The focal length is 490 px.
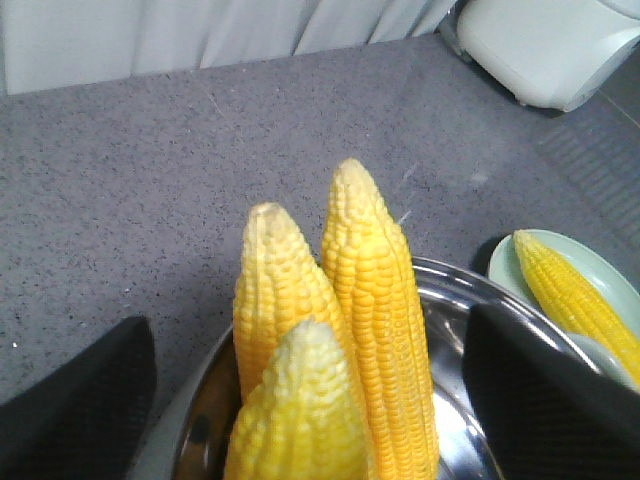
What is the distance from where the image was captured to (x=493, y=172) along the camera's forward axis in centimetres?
59.9

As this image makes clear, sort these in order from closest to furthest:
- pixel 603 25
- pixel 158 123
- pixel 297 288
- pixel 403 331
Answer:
pixel 297 288 → pixel 403 331 → pixel 158 123 → pixel 603 25

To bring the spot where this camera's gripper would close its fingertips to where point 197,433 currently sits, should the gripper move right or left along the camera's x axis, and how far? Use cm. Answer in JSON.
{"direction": "left", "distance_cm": 4.2}

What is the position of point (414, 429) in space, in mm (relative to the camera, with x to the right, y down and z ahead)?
(50, 99, 235)

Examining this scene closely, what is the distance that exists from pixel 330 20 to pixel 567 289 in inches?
14.53

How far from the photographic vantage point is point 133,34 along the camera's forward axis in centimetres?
42.2

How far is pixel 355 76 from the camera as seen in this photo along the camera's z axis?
622 millimetres

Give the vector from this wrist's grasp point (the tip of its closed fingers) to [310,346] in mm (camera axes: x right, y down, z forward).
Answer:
(0, 1, 3)

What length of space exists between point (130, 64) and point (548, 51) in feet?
1.609

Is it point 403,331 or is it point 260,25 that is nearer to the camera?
point 403,331

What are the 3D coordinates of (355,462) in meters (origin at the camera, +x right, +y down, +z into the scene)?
(0.013, 0.067, 0.137)

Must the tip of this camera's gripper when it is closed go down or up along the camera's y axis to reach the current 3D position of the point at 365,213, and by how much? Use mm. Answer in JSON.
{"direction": "up", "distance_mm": 33}

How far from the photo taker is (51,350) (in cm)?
29.9

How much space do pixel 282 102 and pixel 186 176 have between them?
6.55 inches

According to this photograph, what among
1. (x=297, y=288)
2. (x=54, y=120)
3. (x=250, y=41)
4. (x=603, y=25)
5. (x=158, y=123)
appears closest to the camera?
(x=297, y=288)

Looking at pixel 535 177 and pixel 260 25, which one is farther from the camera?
pixel 535 177

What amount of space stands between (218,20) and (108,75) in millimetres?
113

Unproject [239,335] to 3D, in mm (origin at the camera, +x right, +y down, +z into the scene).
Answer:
(-26, 44, 187)

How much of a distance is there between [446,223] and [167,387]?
323 millimetres

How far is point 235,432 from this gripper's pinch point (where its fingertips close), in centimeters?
4.4

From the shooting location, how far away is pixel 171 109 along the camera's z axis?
0.462 m

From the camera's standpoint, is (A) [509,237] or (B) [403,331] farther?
(A) [509,237]

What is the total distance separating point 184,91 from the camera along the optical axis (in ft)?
1.595

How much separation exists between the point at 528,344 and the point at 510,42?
0.639 meters

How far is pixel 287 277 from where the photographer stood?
17.4 cm

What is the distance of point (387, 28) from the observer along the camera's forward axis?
64.2cm

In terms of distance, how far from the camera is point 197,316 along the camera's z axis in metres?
0.346
